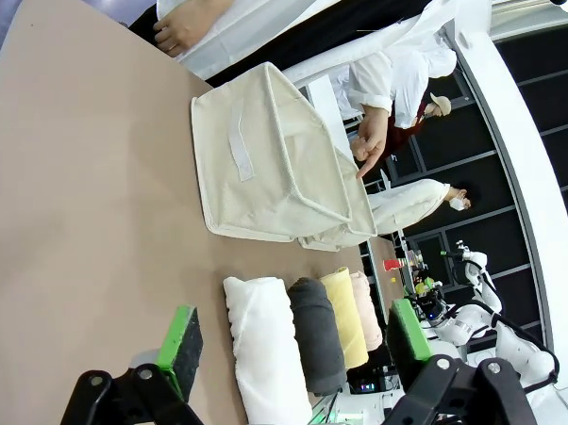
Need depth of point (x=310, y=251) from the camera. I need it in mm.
774
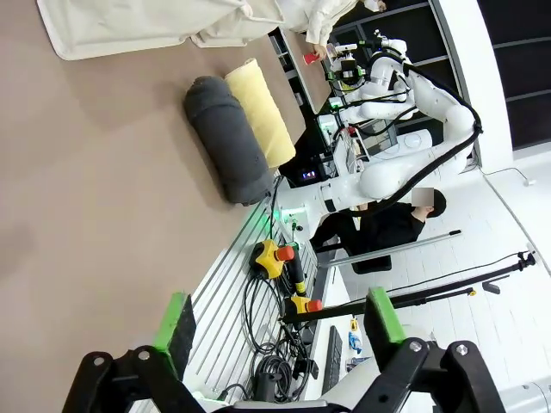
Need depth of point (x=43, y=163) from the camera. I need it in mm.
222
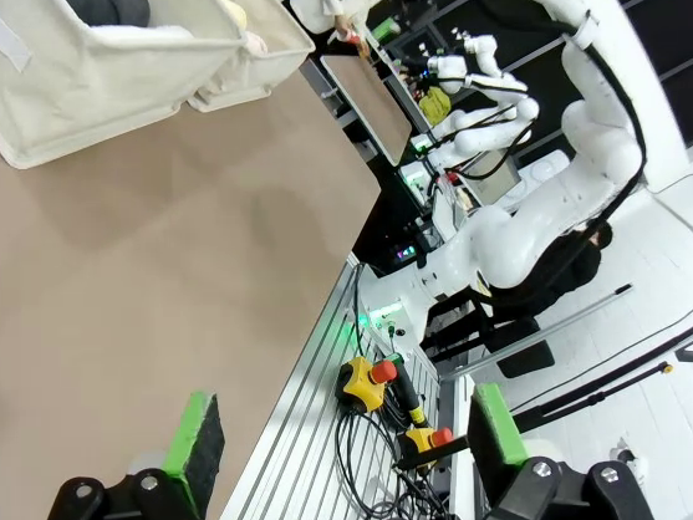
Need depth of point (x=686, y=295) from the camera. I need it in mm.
2287
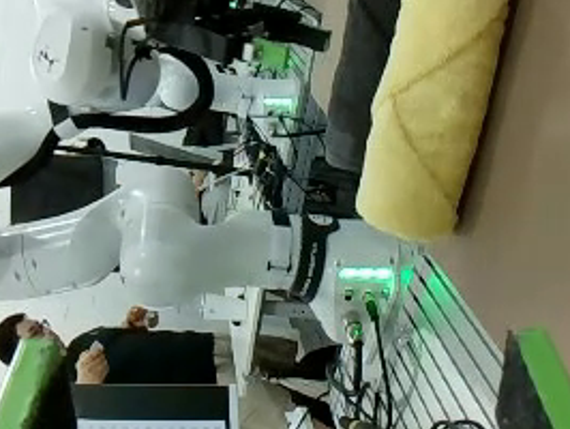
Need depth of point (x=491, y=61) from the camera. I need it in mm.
533
